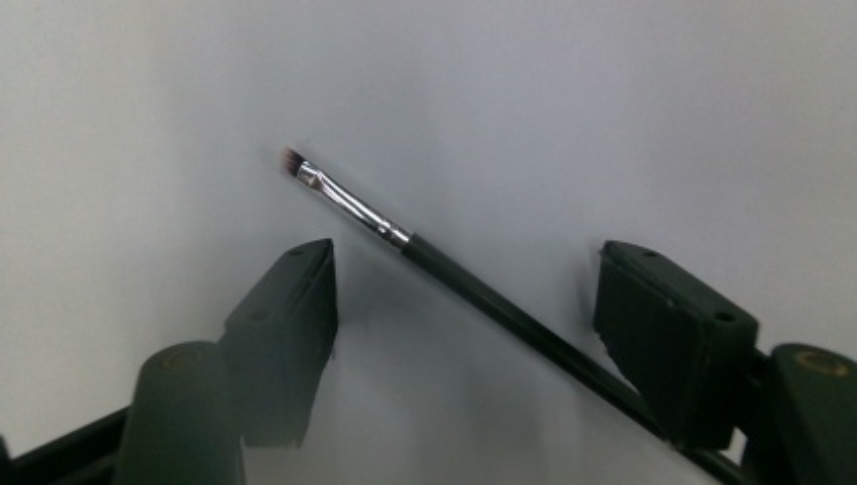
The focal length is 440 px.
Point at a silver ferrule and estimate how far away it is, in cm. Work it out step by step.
Position in the image: (310, 176)
Edges: (299, 167), (406, 243)
Span in the image = sqrt((406 - 299)^2 + (243 - 167)^2) = 131 px
True span: about 3.2 cm
Depth = focal length * true span / span in the image = 440 * 3.2 / 131 = 10.7 cm
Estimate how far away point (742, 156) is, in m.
0.104
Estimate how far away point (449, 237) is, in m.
0.107
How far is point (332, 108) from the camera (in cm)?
10.7
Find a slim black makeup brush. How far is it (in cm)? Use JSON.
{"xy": [415, 247], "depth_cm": 10.3}
